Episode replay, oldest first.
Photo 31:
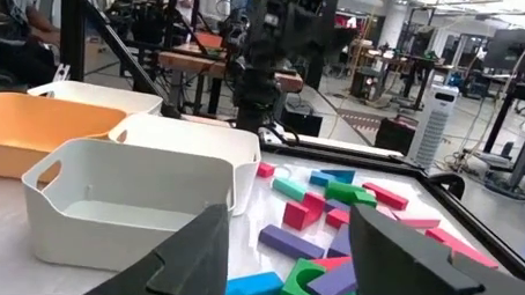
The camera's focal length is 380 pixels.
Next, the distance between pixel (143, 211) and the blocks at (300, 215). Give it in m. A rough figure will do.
0.2
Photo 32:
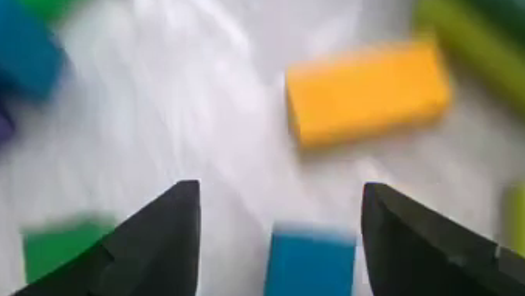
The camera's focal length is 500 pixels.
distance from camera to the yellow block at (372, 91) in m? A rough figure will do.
0.2
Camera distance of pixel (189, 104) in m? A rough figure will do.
0.2
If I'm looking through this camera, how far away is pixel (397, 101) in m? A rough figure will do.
0.2
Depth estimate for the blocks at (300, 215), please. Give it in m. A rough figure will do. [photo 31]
0.5
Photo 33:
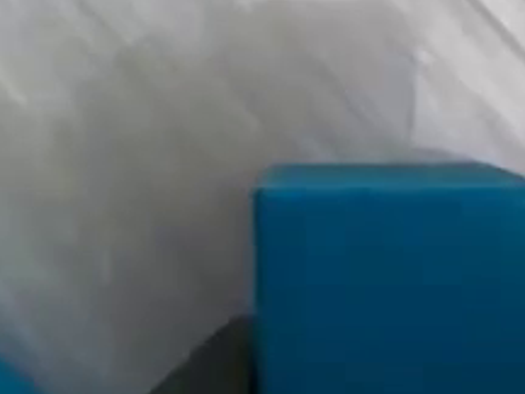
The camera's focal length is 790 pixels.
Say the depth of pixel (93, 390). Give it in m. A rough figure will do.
0.1
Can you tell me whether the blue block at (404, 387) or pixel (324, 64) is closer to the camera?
blue block at (404, 387)
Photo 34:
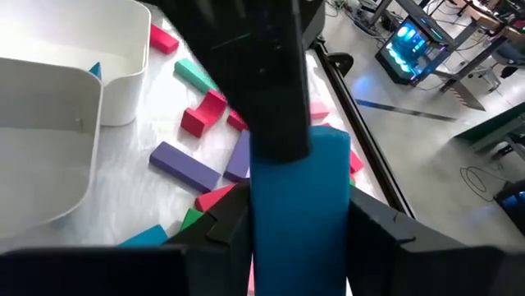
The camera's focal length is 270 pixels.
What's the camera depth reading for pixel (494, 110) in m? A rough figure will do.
3.4
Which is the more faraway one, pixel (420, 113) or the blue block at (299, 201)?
pixel (420, 113)
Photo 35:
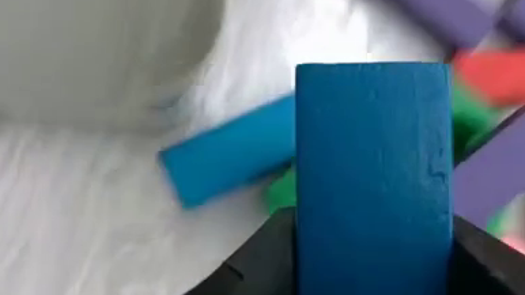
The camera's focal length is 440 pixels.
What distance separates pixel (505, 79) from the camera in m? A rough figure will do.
0.2
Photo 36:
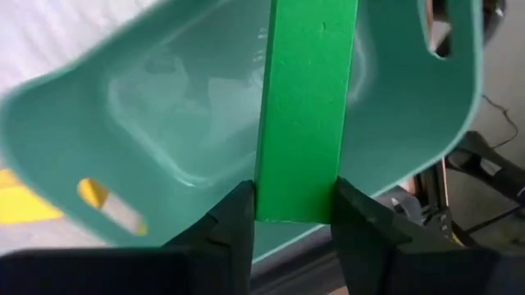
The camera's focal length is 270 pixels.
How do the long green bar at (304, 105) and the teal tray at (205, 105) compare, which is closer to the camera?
long green bar
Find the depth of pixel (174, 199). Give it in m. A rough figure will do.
0.2
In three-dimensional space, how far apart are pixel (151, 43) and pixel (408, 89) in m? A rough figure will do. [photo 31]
3.0
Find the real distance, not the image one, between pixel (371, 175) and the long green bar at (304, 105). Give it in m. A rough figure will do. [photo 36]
0.1
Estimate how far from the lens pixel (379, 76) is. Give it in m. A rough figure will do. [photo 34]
2.9
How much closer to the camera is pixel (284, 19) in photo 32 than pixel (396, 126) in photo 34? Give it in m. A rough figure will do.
2.1
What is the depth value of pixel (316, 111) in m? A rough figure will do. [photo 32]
0.2
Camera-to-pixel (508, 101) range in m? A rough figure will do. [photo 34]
3.6
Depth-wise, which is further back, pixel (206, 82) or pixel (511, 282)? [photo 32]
pixel (206, 82)
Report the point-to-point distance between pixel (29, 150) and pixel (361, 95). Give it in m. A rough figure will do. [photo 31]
4.2
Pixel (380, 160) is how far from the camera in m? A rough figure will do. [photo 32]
0.2
